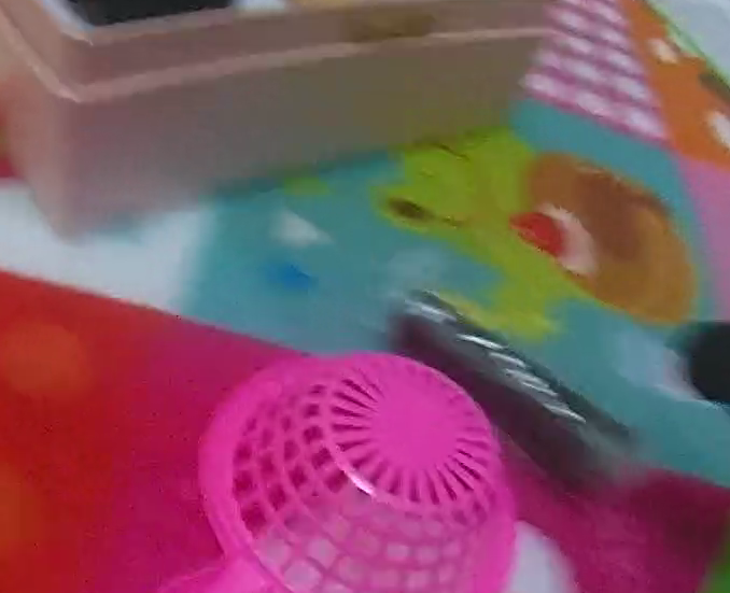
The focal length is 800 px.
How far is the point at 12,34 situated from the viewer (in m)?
0.198

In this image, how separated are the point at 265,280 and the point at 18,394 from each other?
0.264 ft

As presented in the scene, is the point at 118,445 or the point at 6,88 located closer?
the point at 118,445

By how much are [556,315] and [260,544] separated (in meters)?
0.135

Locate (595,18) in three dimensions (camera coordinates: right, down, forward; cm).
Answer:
(14.5, -17.4, 46.3)

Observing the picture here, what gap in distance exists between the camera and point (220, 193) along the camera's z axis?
253 mm

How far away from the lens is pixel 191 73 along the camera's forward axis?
0.208 metres

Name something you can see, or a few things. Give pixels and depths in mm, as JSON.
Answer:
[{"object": "pink box", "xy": [250, 86], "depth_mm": 225}, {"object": "pink strainer", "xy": [358, 506], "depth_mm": 180}]

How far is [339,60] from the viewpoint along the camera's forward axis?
242mm

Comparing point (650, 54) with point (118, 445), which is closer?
point (118, 445)

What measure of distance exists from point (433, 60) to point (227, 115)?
8.2 centimetres

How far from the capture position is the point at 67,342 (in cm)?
19.7

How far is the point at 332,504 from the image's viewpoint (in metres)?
0.180

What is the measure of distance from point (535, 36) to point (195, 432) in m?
0.204

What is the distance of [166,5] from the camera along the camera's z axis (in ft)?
0.937

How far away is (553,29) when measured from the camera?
43.1 centimetres

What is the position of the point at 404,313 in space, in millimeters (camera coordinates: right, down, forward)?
(12, 5, 236)

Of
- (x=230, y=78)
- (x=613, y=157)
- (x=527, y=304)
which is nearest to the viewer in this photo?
(x=230, y=78)
